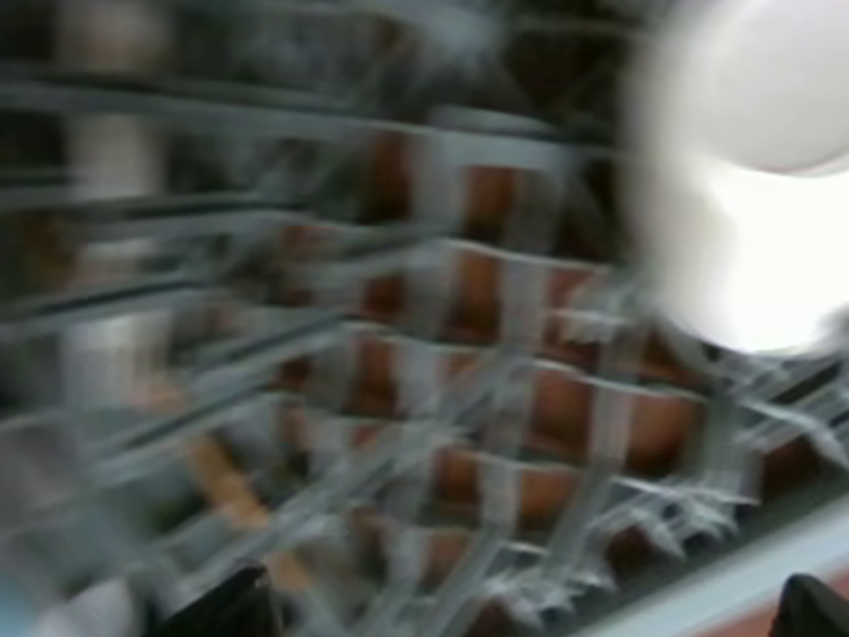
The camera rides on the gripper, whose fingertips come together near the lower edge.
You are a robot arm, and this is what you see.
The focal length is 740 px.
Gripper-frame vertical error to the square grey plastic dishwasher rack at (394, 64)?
Up 2.1in
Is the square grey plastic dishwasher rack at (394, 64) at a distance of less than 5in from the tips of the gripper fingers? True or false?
False
